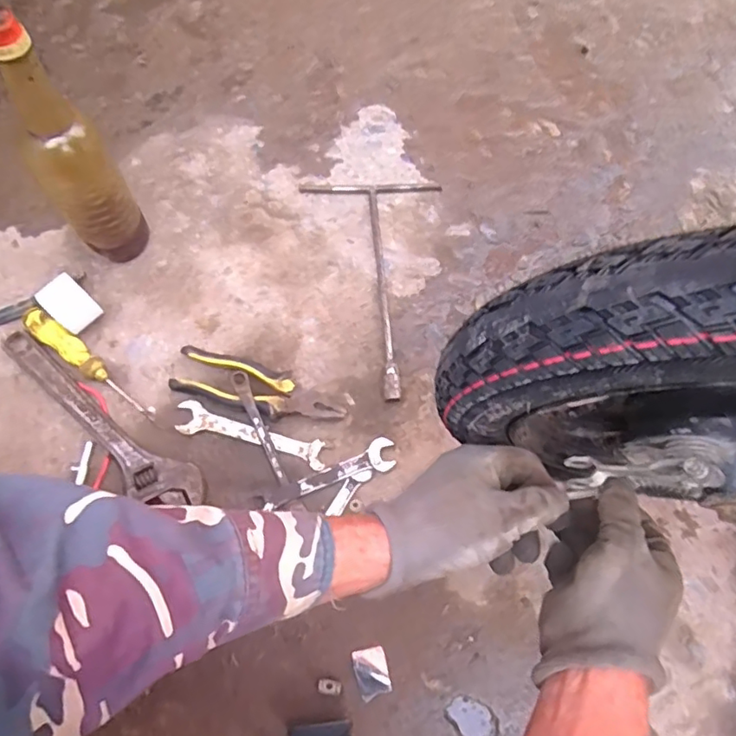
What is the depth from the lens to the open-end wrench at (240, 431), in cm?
63.0
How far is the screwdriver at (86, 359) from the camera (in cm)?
63.5
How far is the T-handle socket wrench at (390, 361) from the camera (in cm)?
68.4
